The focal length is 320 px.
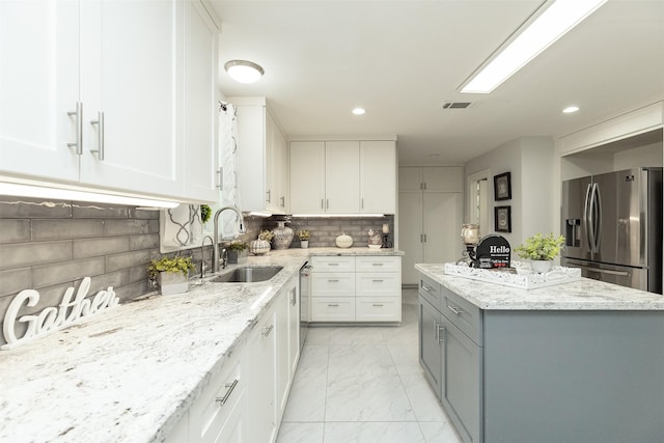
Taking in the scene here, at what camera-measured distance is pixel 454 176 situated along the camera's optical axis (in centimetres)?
614

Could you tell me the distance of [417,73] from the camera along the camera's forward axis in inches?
94.7

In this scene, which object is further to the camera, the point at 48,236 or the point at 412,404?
the point at 412,404

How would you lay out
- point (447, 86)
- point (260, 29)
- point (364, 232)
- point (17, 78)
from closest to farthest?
point (17, 78) < point (260, 29) < point (447, 86) < point (364, 232)

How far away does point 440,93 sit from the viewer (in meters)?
2.79

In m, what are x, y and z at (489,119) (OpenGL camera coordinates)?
(1.75, 1.13, -3.52)

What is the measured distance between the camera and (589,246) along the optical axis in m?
3.44

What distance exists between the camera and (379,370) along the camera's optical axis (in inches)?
105

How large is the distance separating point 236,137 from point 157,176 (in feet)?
5.15

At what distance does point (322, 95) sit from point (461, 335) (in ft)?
7.23

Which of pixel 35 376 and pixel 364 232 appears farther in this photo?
pixel 364 232

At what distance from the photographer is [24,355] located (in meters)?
0.85

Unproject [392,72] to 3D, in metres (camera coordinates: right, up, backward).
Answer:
(0.46, 1.13, -2.39)

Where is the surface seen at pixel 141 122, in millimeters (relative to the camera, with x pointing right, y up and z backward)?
(-624, 323, -1036)

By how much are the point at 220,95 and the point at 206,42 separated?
4.29 ft

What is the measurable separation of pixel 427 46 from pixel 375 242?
2569mm

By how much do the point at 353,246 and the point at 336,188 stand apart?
35.1 inches

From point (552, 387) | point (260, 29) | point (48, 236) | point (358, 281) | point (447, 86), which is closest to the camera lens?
point (48, 236)

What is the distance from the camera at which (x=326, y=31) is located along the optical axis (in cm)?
189

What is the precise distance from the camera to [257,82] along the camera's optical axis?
2572 mm

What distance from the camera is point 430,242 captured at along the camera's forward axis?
614 cm

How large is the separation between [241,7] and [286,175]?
2417 mm

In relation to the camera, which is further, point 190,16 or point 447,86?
point 447,86
